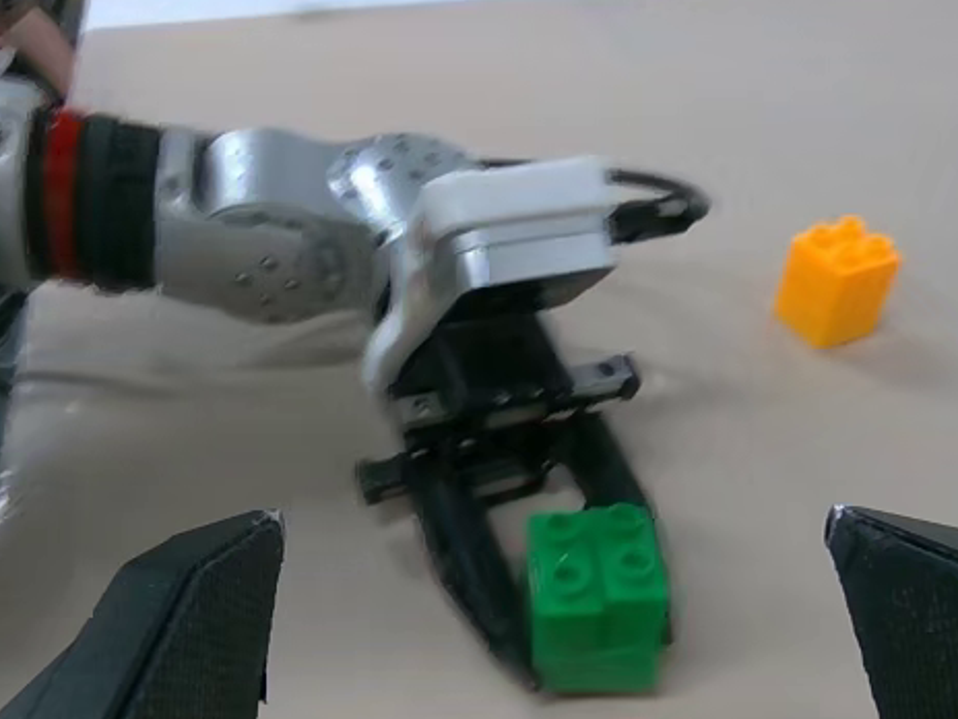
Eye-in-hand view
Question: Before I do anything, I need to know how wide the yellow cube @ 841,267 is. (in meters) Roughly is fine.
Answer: 0.04 meters

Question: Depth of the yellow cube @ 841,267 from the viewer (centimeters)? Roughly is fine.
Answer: 32 centimeters

